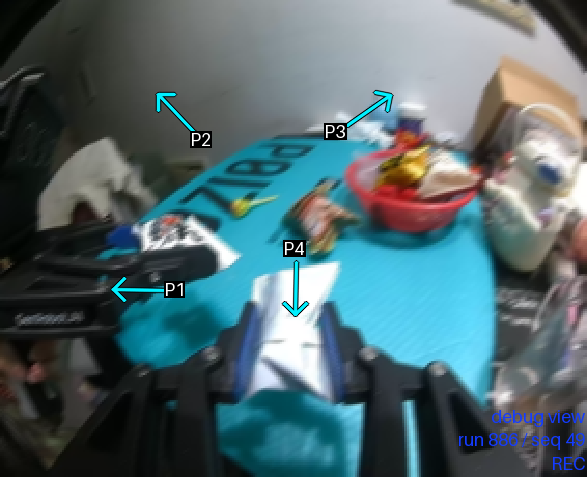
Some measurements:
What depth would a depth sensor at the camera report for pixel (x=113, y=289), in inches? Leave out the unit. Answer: 2.5
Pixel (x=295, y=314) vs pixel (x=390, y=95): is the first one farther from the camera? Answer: Nope
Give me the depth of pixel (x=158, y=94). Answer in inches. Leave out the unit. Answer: 34.2
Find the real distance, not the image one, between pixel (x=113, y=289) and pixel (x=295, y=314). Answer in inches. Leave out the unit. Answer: 3.0
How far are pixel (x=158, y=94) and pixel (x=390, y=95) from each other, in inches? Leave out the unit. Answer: 41.3
